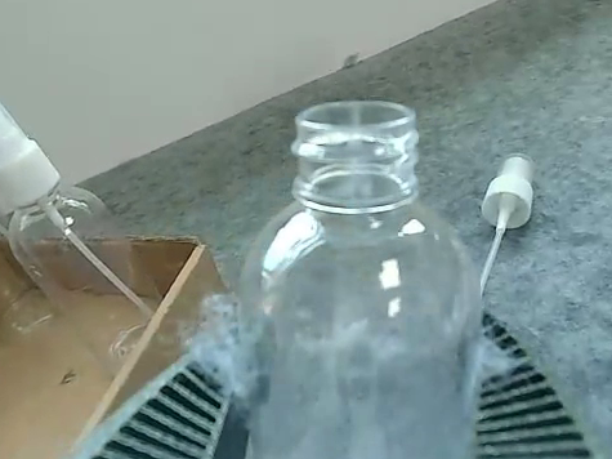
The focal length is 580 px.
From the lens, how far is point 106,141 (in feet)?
1.45

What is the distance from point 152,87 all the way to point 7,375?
23.2 cm

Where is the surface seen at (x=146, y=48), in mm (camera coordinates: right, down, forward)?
(-115, -131, 421)

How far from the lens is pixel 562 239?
0.28 metres

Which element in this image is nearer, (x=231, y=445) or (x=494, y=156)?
(x=231, y=445)

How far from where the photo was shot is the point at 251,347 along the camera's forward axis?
4.43 inches

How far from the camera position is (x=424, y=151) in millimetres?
363

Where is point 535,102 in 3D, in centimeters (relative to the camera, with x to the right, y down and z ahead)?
(14.5, -8.0, 37.3)

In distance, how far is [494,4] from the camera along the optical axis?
0.50 metres

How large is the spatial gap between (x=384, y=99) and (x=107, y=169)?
219mm

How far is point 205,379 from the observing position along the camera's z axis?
0.359 ft

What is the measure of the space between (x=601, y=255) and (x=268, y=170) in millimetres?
208

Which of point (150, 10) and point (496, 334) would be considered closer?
point (496, 334)

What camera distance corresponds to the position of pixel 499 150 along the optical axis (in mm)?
344

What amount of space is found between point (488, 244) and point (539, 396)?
0.653ft

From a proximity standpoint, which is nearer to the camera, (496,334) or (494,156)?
(496,334)

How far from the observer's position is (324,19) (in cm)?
45.9

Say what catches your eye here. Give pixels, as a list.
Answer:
- uncapped bottle [358,319]
